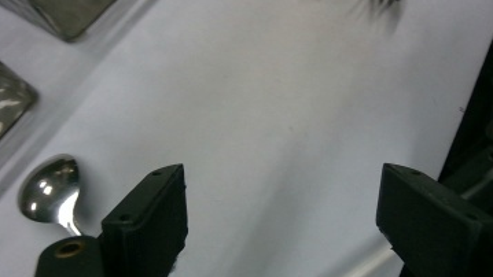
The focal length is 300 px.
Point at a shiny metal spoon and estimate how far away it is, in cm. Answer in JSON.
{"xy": [50, 187], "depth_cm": 15.9}
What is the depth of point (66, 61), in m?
0.20
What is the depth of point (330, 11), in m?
0.21
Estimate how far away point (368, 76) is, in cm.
19.3
